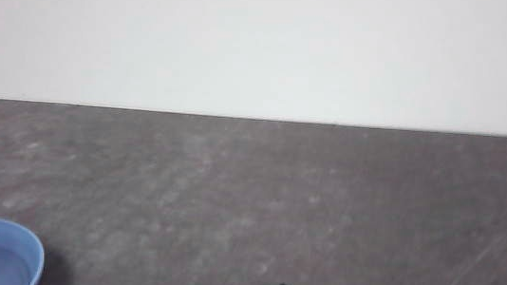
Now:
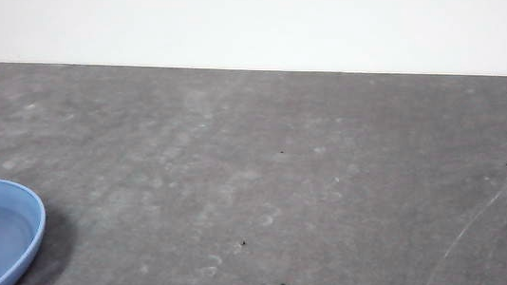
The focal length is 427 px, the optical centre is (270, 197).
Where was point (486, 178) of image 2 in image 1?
[474, 234]
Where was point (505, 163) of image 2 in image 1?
[492, 220]
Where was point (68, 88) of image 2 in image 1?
[71, 129]
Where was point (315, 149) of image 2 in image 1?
[310, 199]
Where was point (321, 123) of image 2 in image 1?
[316, 173]
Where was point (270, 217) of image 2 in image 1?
[264, 265]
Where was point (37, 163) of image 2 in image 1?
[37, 203]
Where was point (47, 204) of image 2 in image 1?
[46, 245]
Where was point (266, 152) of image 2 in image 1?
[262, 200]
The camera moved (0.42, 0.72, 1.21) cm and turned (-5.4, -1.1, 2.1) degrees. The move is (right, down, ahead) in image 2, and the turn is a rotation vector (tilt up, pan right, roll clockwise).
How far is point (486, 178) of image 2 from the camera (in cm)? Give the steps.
Same point in image 1: (474, 234)
Lens distortion: small
With the camera's turn undone = (474, 234) rotated by (5.4, 1.1, -2.1) degrees = (484, 186)
Shift in y = 186 - 178 = 8 px, too small to triangulate
Estimated depth ≈ 40.8 cm
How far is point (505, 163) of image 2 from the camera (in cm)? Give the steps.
Same point in image 1: (492, 220)
Lens distortion: small
With the camera's turn undone = (492, 220) rotated by (5.4, 1.1, -2.1) degrees = (503, 171)
Shift in y = 171 - 163 = 8 px, too small to triangulate
Estimated depth ≈ 42.9 cm
